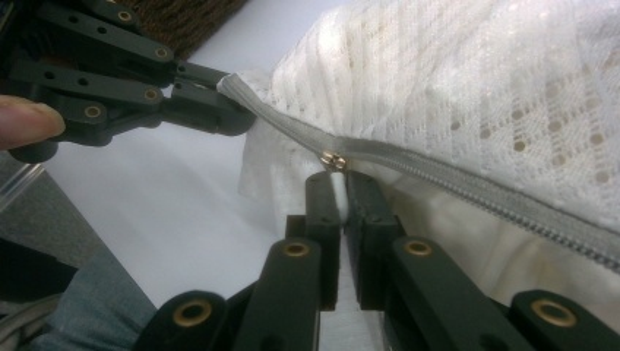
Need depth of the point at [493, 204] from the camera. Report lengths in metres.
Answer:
0.071 m
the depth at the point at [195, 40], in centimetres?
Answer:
28.3 cm
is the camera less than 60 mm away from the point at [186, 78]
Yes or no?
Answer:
No
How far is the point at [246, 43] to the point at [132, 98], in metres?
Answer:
0.188 m
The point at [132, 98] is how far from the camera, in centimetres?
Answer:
12.3 cm
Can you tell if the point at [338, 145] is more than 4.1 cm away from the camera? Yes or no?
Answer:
Yes
